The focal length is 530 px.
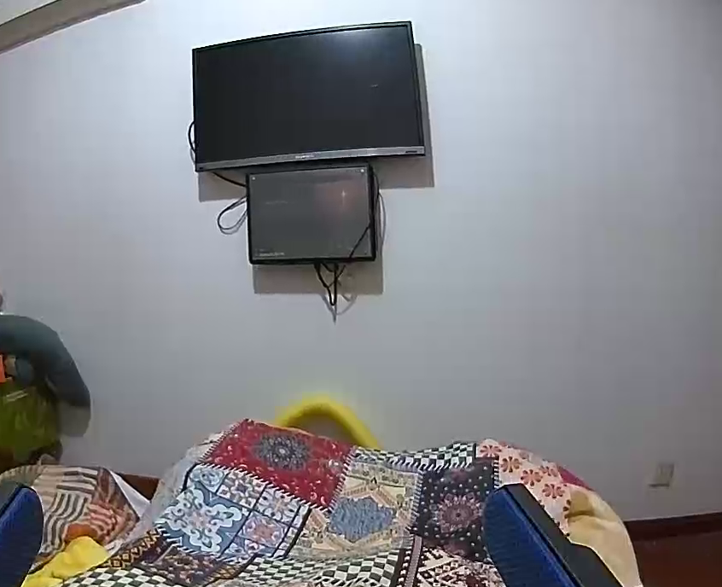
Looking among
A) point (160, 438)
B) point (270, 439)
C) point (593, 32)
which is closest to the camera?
point (270, 439)

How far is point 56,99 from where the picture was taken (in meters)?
1.71

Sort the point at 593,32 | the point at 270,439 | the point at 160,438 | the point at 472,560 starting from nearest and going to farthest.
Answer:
the point at 472,560, the point at 270,439, the point at 593,32, the point at 160,438

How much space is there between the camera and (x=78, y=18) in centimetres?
169.3

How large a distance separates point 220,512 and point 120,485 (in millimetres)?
500

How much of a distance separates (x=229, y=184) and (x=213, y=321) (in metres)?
0.46

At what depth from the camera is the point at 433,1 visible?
1551 millimetres

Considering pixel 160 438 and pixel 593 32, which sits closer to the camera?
pixel 593 32

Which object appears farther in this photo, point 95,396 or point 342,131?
point 95,396

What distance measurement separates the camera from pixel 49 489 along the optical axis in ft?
3.52

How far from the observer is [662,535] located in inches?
61.62

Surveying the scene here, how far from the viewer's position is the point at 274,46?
60.96 inches

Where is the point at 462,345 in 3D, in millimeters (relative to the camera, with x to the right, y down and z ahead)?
(316, 157, 1617)

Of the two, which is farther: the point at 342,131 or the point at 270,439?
the point at 342,131

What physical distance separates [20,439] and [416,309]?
140.7 centimetres

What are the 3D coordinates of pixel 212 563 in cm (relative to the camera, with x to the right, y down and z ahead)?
(-18.8, 35.9, 61.7)

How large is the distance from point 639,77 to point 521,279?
0.82 meters

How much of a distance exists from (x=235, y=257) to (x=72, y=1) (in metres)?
1.22

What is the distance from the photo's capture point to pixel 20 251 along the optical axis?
1758 mm

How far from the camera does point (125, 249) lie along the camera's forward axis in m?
1.71

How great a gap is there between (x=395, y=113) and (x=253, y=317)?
788 mm

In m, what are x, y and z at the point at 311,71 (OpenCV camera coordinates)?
(-0.128, -0.692, 1.540)

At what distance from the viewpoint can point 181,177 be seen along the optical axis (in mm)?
1676
